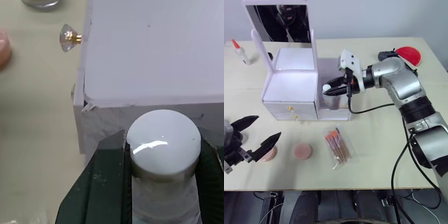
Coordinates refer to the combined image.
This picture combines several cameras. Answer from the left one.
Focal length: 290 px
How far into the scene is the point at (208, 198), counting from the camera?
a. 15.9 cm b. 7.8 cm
b
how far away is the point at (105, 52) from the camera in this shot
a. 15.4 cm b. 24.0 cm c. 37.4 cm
a
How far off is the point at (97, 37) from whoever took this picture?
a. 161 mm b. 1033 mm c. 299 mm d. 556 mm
a
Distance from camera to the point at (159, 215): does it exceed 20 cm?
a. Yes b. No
b
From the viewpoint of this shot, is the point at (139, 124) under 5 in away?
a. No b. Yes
b
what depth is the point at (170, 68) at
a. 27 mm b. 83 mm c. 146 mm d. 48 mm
c
